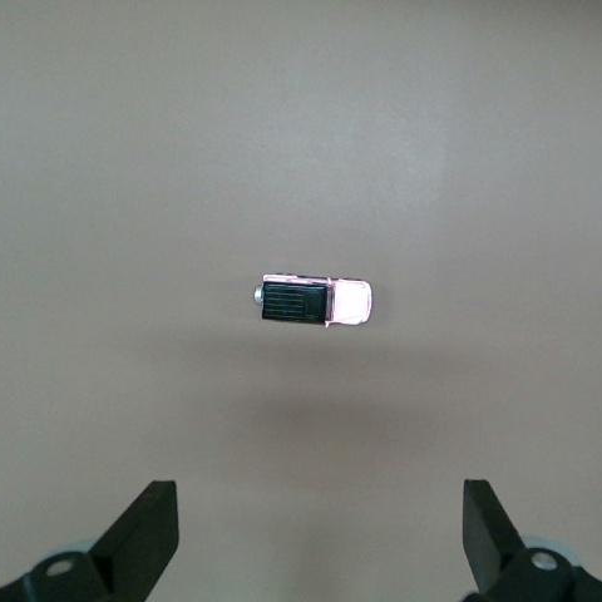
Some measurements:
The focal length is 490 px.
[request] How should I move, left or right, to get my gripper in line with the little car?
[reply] left
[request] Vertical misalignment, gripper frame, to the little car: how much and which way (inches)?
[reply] up: 1.4
